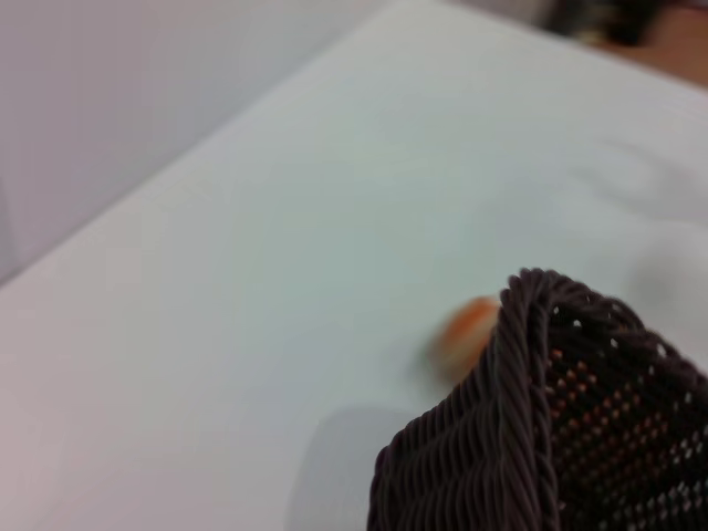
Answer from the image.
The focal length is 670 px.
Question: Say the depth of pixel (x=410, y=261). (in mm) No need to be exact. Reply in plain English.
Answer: I'd estimate 563 mm.

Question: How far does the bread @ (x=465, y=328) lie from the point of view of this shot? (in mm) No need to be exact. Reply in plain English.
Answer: Maybe 473 mm.

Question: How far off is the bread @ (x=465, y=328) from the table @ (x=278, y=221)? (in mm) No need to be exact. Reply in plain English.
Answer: My estimate is 196 mm.

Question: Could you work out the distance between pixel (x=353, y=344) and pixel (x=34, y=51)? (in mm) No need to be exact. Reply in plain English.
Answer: That's roughly 286 mm.

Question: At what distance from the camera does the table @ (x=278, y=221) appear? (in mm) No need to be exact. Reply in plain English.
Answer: It's about 579 mm away.

